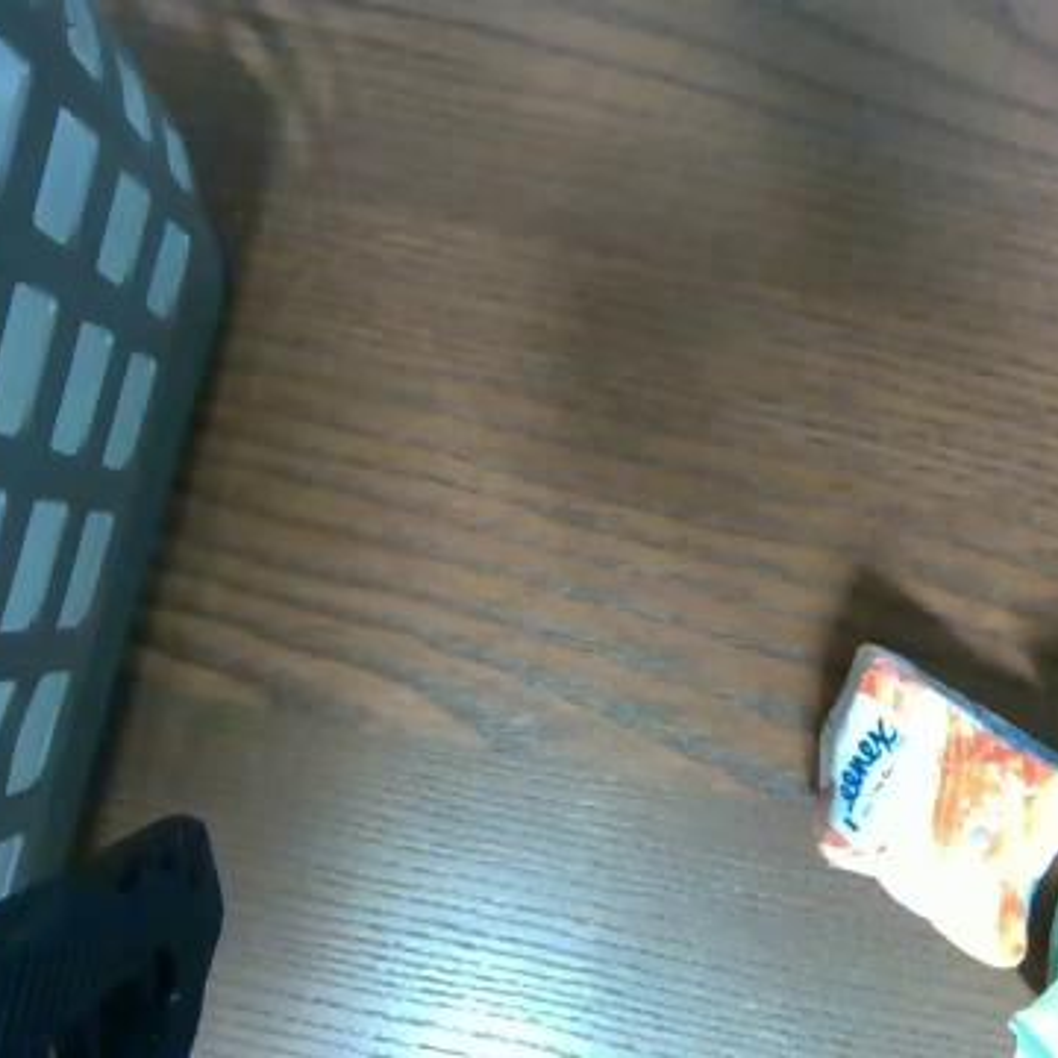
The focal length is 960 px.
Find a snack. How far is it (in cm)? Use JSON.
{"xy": [962, 809], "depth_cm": 21.6}
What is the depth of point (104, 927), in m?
0.08
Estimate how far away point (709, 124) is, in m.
0.27
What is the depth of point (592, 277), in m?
0.27
